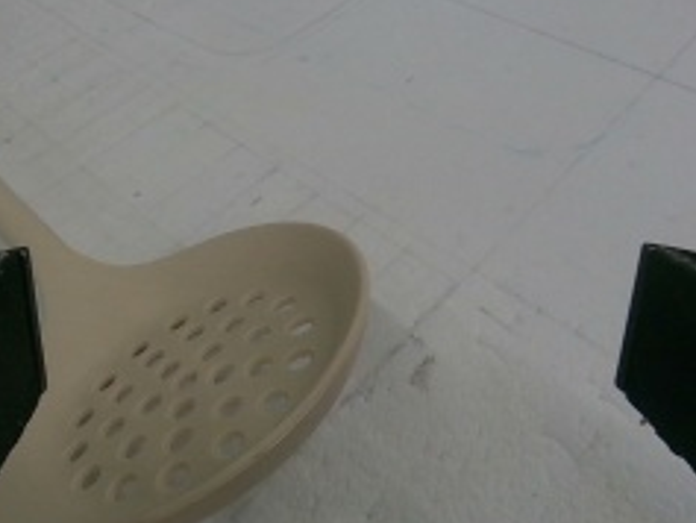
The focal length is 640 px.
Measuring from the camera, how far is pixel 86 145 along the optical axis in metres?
0.24

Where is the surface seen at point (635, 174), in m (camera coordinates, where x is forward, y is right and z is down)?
(0.224, 0.093, -0.029)

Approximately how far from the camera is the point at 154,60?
0.27m

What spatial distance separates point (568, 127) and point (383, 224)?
0.08 meters

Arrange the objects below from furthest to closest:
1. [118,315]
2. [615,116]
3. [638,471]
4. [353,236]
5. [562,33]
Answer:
[562,33]
[615,116]
[353,236]
[118,315]
[638,471]

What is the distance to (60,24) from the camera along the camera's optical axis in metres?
0.29

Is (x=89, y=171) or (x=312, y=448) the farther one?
(x=89, y=171)

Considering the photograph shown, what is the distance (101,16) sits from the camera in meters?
0.30

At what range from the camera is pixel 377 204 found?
0.22 metres

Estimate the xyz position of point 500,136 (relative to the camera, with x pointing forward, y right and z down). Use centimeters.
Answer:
(23.6, 5.3, -4.5)

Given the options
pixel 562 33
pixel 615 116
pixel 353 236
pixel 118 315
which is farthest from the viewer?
pixel 562 33

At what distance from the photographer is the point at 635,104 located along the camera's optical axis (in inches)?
9.69

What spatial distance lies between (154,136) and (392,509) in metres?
0.16

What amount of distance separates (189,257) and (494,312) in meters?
0.09

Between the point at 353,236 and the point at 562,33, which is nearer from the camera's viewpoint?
the point at 353,236

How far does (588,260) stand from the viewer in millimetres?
202

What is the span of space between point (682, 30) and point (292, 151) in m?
0.17

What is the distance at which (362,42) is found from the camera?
0.905ft

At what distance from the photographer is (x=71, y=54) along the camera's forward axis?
275 mm

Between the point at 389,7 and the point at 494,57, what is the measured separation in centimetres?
5.8

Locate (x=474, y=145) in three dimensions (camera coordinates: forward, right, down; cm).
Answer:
(23.4, 4.4, -4.1)

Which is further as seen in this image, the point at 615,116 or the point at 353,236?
the point at 615,116

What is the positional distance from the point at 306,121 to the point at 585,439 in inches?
5.67
